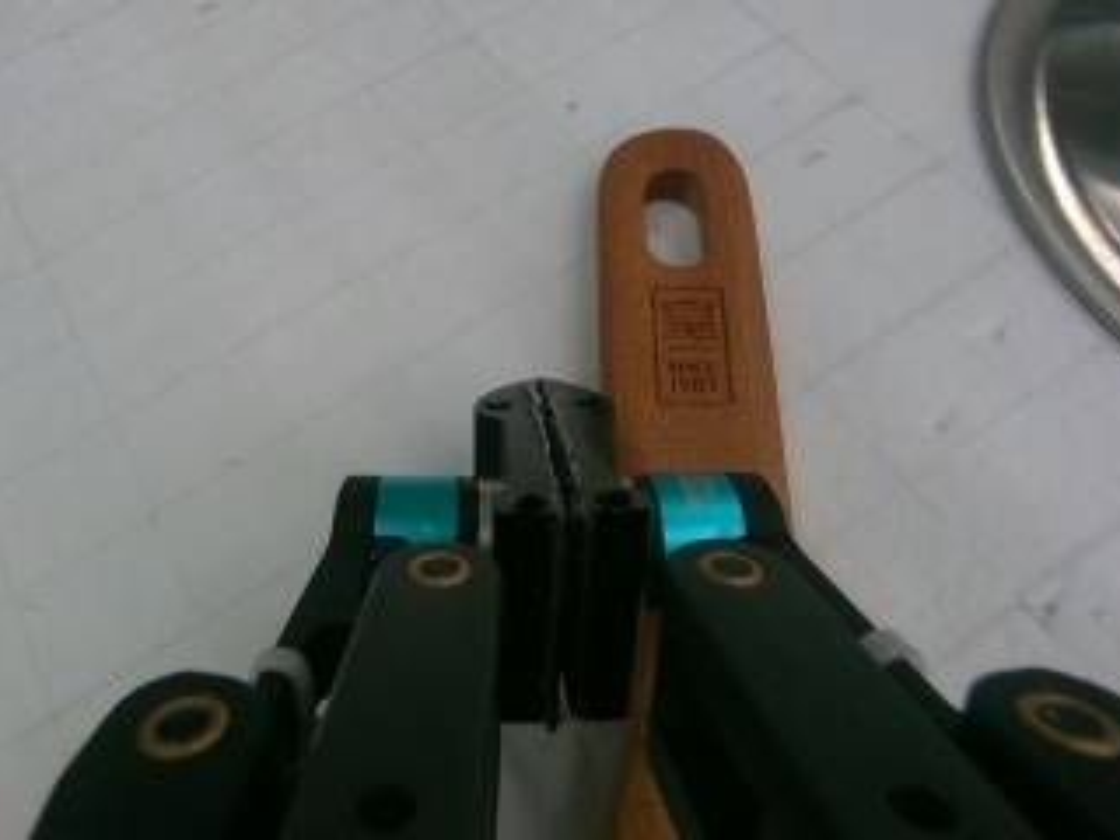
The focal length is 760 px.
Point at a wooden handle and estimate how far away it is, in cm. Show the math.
Pixel: (684, 316)
Edges: (600, 333), (763, 313)
Size in the image = sqrt((763 - 600)^2 + (333 - 313)^2) = 164 px
True size: about 2.4 cm
Distance = focal length * true size / size in the image = 760 * 2.4 / 164 = 11.1 cm
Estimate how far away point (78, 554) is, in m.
0.116
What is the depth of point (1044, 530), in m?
0.104
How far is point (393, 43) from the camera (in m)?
0.157
